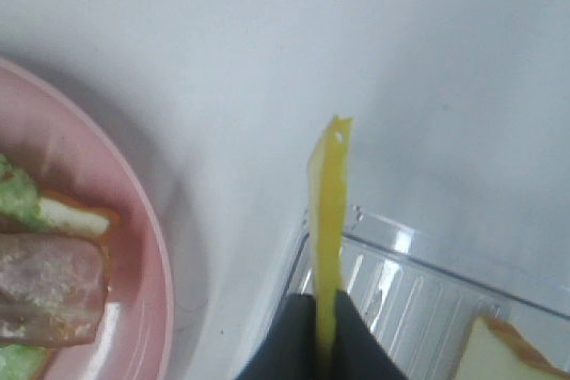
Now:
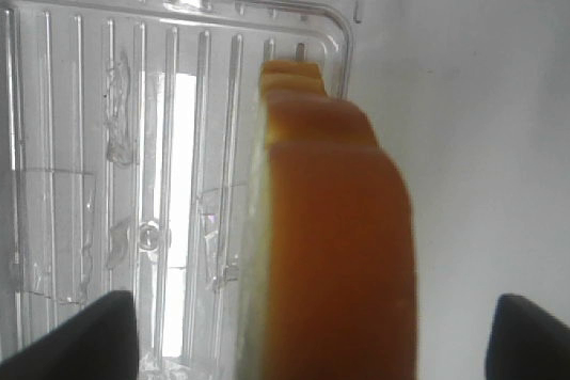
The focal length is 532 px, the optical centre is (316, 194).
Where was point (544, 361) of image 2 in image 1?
on the gripper
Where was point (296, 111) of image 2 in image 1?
out of view
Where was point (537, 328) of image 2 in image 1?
on the gripper
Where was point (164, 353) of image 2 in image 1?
out of view
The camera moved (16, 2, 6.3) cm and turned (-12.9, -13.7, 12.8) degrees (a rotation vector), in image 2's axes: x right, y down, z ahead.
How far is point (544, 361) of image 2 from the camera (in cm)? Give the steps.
In image 1: it moves with the camera, so can't triangulate
Estimated depth ≈ 9.7 cm
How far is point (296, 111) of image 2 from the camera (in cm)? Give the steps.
In image 1: out of view, so can't triangulate
Estimated depth ≈ 9.4 cm
